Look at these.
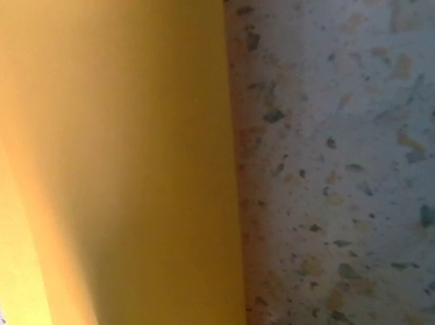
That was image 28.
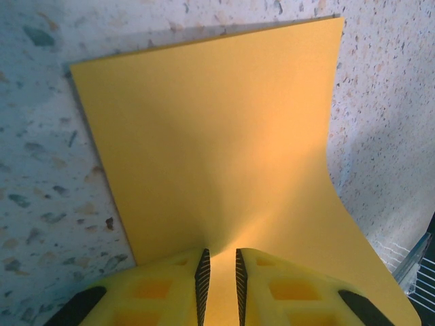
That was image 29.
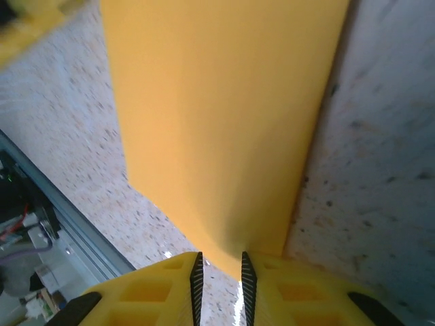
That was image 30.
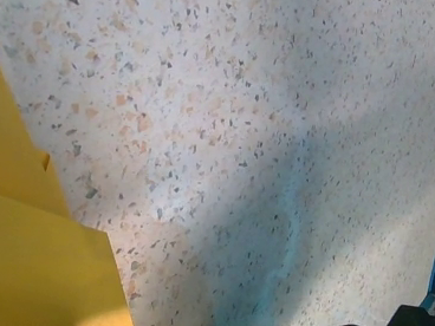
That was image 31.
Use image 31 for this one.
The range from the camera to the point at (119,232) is 11.6 cm.
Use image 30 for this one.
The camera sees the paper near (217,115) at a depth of 8.2 cm.
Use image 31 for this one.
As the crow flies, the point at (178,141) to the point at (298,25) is 7.3 cm.
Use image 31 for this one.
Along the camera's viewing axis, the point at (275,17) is 15.9 cm out.
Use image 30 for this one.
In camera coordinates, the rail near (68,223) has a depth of 32.2 cm.
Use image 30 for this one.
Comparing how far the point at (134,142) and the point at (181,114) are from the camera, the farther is the point at (134,142).
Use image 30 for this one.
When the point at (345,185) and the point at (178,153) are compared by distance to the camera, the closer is the point at (345,185).
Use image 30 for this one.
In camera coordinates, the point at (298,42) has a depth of 5.8 cm.
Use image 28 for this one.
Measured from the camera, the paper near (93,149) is 8.5 cm away.
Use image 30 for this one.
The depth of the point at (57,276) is 66.8 cm.
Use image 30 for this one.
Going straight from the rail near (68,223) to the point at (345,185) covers 34.1 cm.
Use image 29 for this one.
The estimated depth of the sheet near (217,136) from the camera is 7.8 cm.
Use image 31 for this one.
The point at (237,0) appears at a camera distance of 14.0 cm.
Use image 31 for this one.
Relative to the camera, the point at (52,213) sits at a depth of 9.1 cm.
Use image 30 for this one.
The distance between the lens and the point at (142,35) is 9.2 cm.
